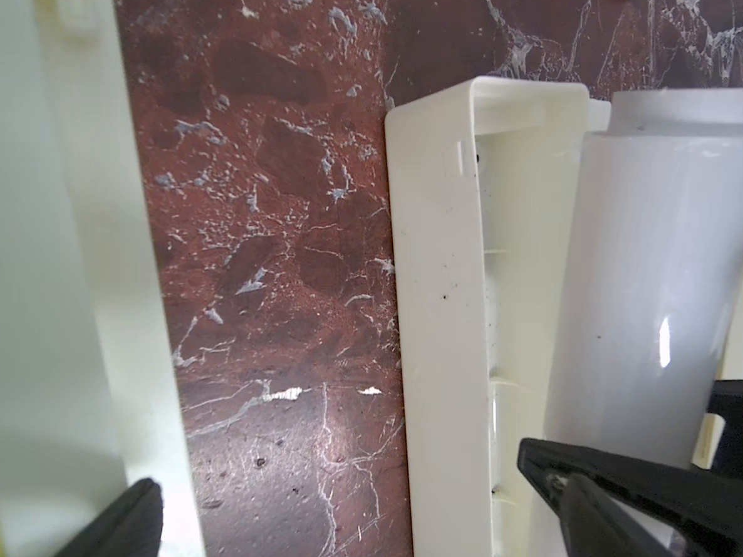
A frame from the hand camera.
1. What left-right and up-down translation of the end effector aligns it with the milky plastic wrap roll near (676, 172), leaving depth alone?
right by 9.9 cm, up by 5.0 cm
2. gripper pushed 9 cm where it points... still short of the milky plastic wrap roll?
no
